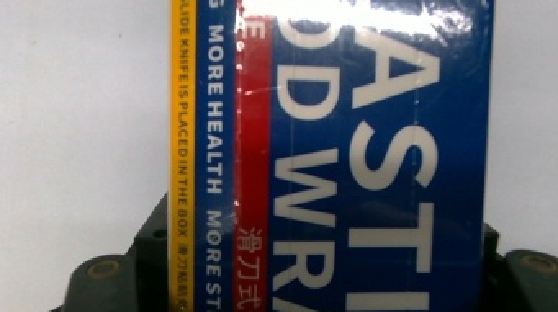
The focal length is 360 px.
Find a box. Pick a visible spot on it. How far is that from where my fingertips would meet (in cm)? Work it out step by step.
Where the fingertips would meet: pixel (297, 202), depth ≈ 11.2 cm
Box: pixel (331, 69), depth ≈ 4.9 cm
Forward = object depth − fingertip depth = 4.9 − 11.2 = -6.3 cm
Right of the fingertips ≈ 0.0 cm
Down from the fingertips ≈ -2.3 cm
Straight-line distance = √(forward² + right² + down²) = √((-6.3)² + 0.0² + (-2.3)²) = 6.7 cm
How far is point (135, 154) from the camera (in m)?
0.110
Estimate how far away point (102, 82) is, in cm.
10.9
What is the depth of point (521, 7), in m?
0.106
